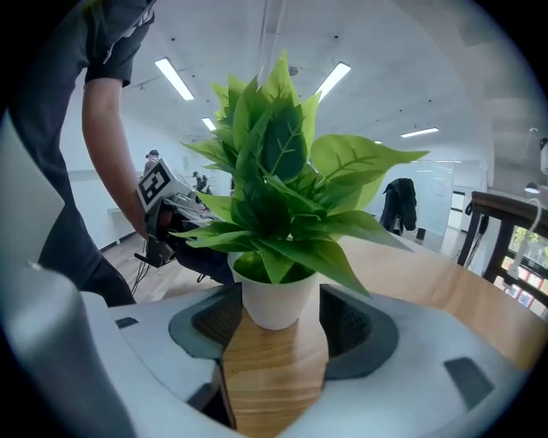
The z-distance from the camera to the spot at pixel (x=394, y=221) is 1.41 m.
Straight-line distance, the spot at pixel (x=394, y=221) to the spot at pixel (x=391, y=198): 0.35 m.
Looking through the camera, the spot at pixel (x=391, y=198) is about 1.32 m away.
